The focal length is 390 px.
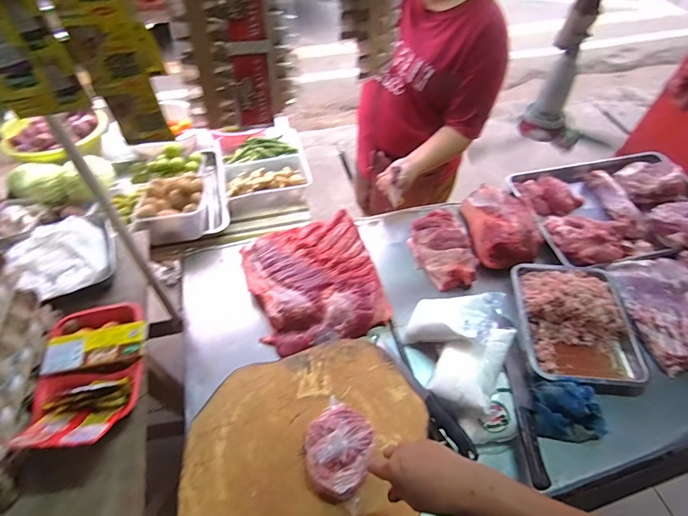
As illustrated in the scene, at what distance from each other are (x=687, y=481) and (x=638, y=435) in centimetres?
87.6

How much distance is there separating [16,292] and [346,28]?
2.124ft

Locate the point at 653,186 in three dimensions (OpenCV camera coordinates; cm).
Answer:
(95.6, -22.0, 115.3)

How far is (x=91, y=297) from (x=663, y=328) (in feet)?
4.00

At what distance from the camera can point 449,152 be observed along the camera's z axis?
3.322ft

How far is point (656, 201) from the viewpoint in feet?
3.90

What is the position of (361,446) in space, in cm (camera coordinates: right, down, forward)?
(3.0, 30.6, 62.9)

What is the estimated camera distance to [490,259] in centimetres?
99.6

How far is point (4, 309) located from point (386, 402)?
61.7 cm

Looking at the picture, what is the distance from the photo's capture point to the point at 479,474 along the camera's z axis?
0.41 m

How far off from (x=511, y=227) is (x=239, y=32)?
0.78 meters

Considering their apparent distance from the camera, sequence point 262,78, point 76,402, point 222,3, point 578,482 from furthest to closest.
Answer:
point 578,482
point 76,402
point 262,78
point 222,3

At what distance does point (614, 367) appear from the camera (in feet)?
2.79

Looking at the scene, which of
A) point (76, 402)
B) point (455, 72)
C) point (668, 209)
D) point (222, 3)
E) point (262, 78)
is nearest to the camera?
point (222, 3)

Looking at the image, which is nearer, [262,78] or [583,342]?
[262,78]

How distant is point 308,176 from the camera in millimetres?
1155

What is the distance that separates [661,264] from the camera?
3.224 feet

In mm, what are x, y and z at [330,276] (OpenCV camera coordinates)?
(-32, 43, 934)

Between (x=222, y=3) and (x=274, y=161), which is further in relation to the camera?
(x=274, y=161)

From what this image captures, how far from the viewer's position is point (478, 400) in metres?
0.70

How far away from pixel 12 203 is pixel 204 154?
495 millimetres

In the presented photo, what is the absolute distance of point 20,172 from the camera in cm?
108.3

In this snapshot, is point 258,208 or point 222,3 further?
point 258,208
